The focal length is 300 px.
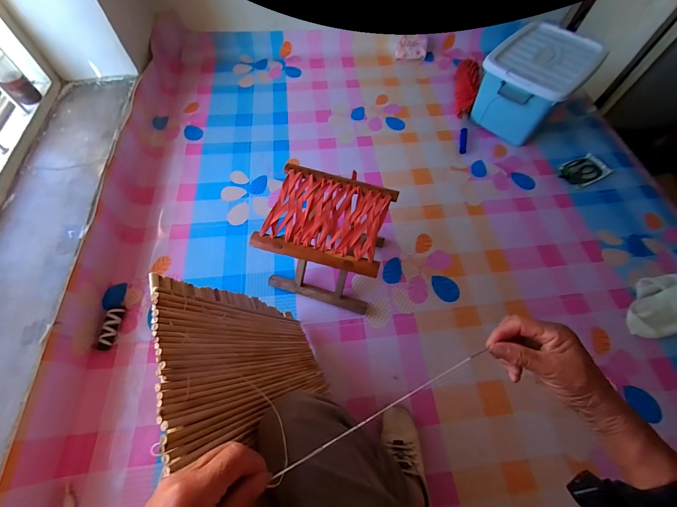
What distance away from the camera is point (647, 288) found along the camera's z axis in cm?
78.6

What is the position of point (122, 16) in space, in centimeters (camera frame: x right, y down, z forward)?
(-67.0, -73.5, 91.4)

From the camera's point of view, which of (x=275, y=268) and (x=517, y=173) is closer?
(x=275, y=268)

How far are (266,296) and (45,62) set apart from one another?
973mm

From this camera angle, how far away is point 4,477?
0.51 m

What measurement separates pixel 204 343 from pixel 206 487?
0.20m

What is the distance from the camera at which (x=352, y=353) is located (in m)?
0.77

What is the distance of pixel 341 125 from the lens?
3.703 feet

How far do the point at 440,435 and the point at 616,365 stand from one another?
0.45 metres

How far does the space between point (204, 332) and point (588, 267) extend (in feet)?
3.23

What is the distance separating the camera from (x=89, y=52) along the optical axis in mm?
917

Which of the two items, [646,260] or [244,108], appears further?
[244,108]

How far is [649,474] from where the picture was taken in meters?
0.25

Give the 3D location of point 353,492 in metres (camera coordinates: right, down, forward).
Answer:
(0.017, 0.271, 0.334)

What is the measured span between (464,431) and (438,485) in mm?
141

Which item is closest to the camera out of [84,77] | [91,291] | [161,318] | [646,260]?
[161,318]

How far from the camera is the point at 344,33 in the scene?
4.063 ft

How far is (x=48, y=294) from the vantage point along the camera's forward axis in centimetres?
65.7

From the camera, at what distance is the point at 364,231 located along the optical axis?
25.47 inches

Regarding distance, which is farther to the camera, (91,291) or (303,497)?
(91,291)

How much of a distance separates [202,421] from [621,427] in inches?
16.04

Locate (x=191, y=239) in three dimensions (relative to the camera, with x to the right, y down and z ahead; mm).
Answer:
(-444, -42, 893)

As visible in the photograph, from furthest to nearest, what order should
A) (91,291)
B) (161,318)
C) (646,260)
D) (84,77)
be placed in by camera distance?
(84,77) > (646,260) > (91,291) > (161,318)
